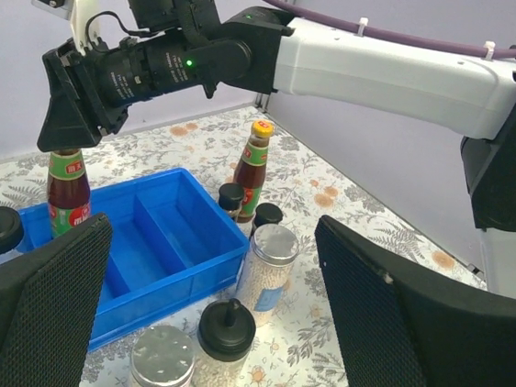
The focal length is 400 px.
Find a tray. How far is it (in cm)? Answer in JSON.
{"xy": [190, 233], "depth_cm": 66.1}
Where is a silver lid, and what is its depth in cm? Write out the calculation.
Location: (162, 350)
Endpoints: (131, 356), (194, 356)
Span in pixels = 194 − 131 = 63 px
Actual span ≈ 5.5 cm
Distance = focal length × actual span / span in pixels = 400 × 5.5 / 63 = 34.9 cm
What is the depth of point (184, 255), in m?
0.623
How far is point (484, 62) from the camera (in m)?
0.301
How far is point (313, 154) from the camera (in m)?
0.926
